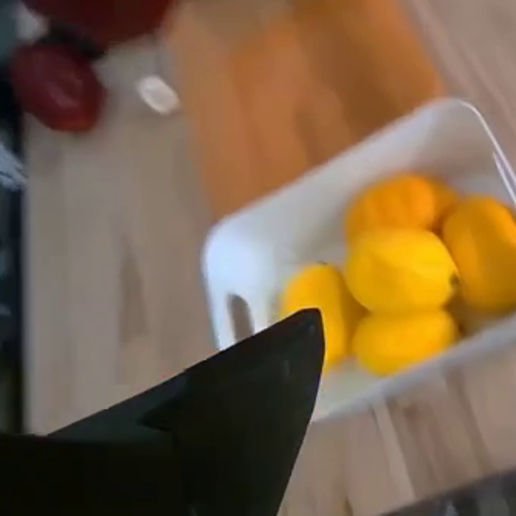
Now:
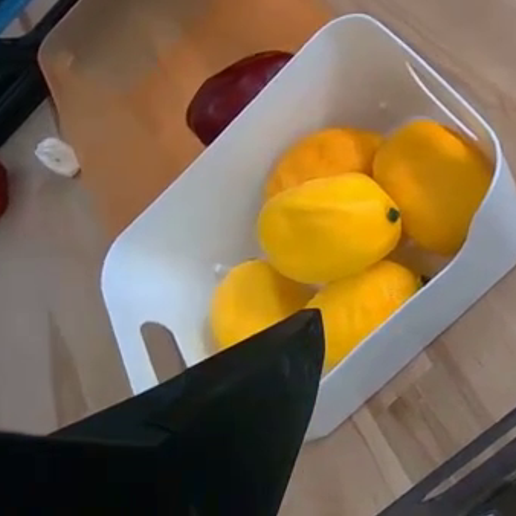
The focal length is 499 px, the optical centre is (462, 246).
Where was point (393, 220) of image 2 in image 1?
[452, 283]
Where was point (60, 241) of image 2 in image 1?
[143, 171]
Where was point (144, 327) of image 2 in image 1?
[230, 298]
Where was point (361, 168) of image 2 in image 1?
[434, 223]
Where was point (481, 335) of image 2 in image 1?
[491, 377]
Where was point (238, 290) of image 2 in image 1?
[310, 289]
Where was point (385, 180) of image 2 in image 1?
[452, 245]
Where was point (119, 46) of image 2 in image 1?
[233, 10]
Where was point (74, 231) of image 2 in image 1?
[158, 166]
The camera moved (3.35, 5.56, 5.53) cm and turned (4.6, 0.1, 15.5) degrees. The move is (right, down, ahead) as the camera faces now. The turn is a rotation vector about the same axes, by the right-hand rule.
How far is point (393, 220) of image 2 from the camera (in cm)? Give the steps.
Same point in image 1: (452, 283)
Lens distortion: small
Without the rotation = (452, 283) rotated by (-4.6, -0.1, -15.5) degrees = (467, 325)
Parallax in y = 325 - 220 = 105 px
Pixels from centre = 325 - 246 = 79 px
Depth = (focal length × move down - pixels from centre × move ahead) / parallax = (499 × 5.56 - 79 × 5.53) / 105 = (2774.44 - 436.87) / 105 = 2337.57 / 105 = 22.3 cm
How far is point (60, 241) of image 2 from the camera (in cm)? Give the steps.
Same point in image 1: (143, 171)
Lens distortion: too large to triangulate
Depth by eye ≈ 42.4 cm
